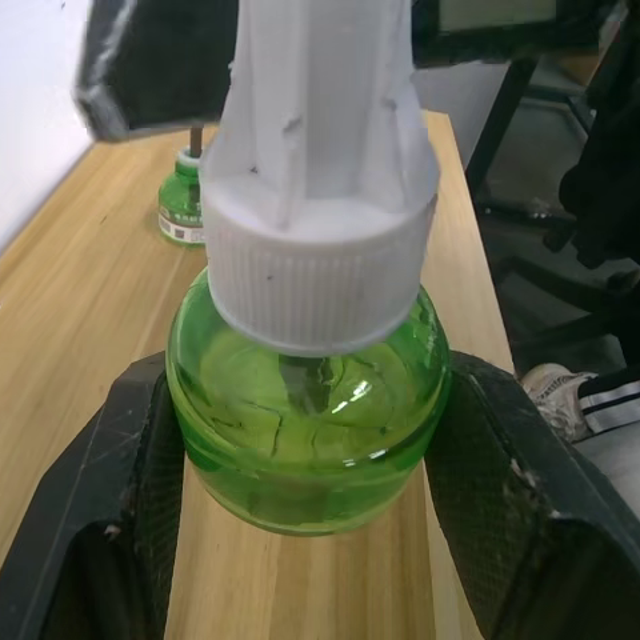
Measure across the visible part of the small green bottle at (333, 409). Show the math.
Actual size ≈ 3.9 cm
Edges: (171, 394), (439, 419)
Size in the image = √((439 − 171)² + (419 − 394)²) = 269 px
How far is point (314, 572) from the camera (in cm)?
18.3
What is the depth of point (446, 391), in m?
0.08
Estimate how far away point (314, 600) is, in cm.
17.7
